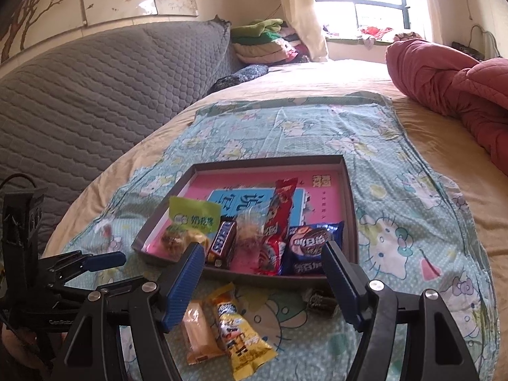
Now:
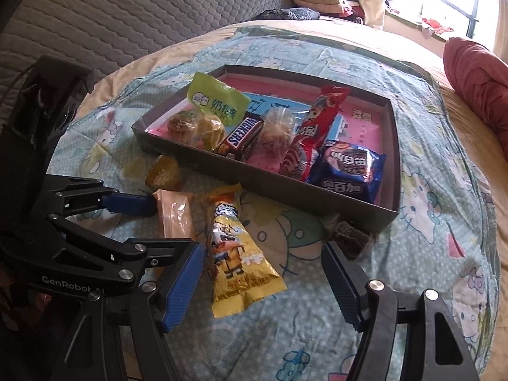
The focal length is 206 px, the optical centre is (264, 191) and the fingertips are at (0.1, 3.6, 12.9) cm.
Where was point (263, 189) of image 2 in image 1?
[250, 282]
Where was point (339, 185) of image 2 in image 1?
[306, 266]
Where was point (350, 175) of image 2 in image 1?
[312, 257]
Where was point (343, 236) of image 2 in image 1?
[316, 306]
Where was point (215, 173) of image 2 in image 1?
[210, 276]
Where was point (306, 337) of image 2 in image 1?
out of view
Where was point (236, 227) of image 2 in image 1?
[236, 319]
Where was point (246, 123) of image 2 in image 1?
[223, 229]
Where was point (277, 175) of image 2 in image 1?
[256, 275]
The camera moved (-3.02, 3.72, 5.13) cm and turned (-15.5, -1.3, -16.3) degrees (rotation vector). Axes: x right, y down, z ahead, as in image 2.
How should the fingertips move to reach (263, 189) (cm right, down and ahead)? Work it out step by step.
Match in image 1: (250, 282)
Lens distortion: too large to triangulate
Depth ≈ 17.8 cm
Right of the camera = (x − centre x) × depth / focal length = (263 − 264) × 17.8 / 206 = -0.1 cm
Down from the camera = (y − centre y) × depth / focal length = (189 − 191) × 17.8 / 206 = -0.2 cm
From the fingertips = (right, down, depth) − fingertips = (-0.1, -0.2, 17.8) − (0.1, 3.6, 12.9) = (-0.2, -3.8, 4.9) cm
Between the fingers? no
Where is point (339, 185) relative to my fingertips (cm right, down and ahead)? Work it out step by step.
Match in image 1: (306, 266)
Lens distortion: small
With the camera's turn undone = (306, 266) rotated by (15.5, 1.3, 16.3) degrees = (294, 217)
Disparity in x = 294 − 339 = -45 px
Pixels from centre = 294 − 264 = 30 px
Depth = (focal length × move right − pixels from centre × move ahead) / disparity = (206 × (-3.02) − 30 × 5.13) / (-45) = (-622.12 − 153.9) / (-45) = -776.02 / (-45) = 17.2 cm
Right of the camera ≈ 6.6 cm
Down from the camera ≈ -0.5 cm
From the fingertips = (right, down, depth) − fingertips = (6.6, -0.5, 17.2) − (0.1, 3.6, 12.9) = (6.5, -4.1, 4.3) cm
Between the fingers? no
